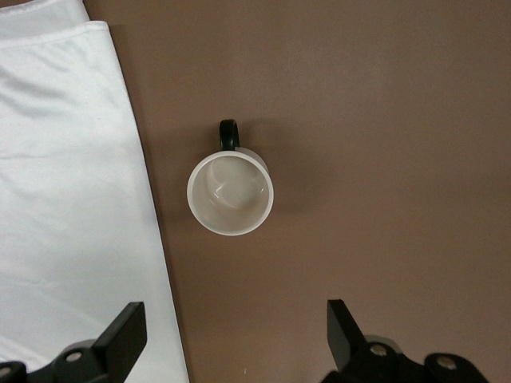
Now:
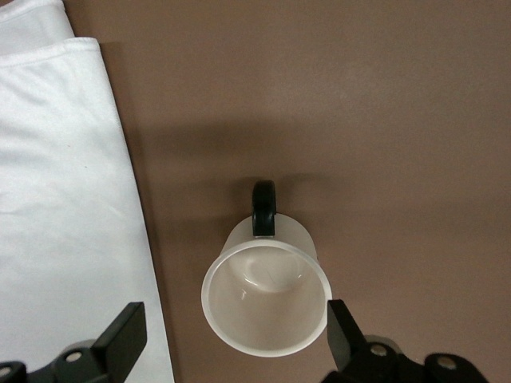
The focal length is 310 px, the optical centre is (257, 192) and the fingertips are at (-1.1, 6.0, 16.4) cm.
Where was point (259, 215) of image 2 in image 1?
[224, 140]
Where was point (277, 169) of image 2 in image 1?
[239, 116]
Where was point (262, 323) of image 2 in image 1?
[228, 219]
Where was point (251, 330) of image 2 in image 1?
[220, 222]
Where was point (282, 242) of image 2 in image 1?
[240, 152]
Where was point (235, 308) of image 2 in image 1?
[209, 210]
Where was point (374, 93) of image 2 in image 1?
[304, 58]
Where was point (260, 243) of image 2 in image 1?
[226, 154]
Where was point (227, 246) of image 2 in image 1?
[203, 160]
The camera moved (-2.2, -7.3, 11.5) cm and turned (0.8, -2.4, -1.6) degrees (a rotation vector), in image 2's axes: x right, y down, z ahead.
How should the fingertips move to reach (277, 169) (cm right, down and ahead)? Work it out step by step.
In image 1: (239, 116)
Lens distortion: small
Without the rotation = (239, 116) rotated by (-0.8, 2.4, 1.6) degrees = (254, 120)
Parallax in y = 120 - 169 = -49 px
Pixels from centre = 120 - 192 = -72 px
Depth = (focal length * move down - pixels from centre * move ahead) / parallax = (310 * (-7.3) - (-72) * 11.5) / (-49) = (-2263 - (-828)) / (-49) = -1435 / (-49) = 29.3 cm
Right of the camera = (x - centre x) * depth / focal length = (277 - 257) * 29.3 / 310 = 1.9 cm
Down from the camera = (y - centre y) * depth / focal length = (169 - 192) * 29.3 / 310 = -2.2 cm
From the fingertips = (right, down, depth) - fingertips = (1.9, -2.2, 29.3) - (-1.1, 6.0, 16.4) = (3.0, -8.2, 12.9) cm
Would closing now pinch that exact spot? no
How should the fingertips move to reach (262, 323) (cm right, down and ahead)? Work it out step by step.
In image 1: (228, 219)
Lens distortion: small
Without the rotation = (228, 219) rotated by (-0.8, 2.4, 1.6) degrees = (240, 223)
Parallax in y = 223 - 323 = -100 px
Pixels from centre = 223 - 192 = 31 px
Depth = (focal length * move down - pixels from centre * move ahead) / parallax = (310 * (-7.3) - 31 * 11.5) / (-100) = (-2263 - 356.5) / (-100) = -2619.5 / (-100) = 26.2 cm
Right of the camera = (x - centre x) * depth / focal length = (262 - 257) * 26.2 / 310 = 0.4 cm
Down from the camera = (y - centre y) * depth / focal length = (323 - 192) * 26.2 / 310 = 11.1 cm
From the fingertips = (right, down, depth) - fingertips = (0.4, 11.1, 26.2) - (-1.1, 6.0, 16.4) = (1.5, 5.1, 9.8) cm
Would closing now pinch that exact spot? no
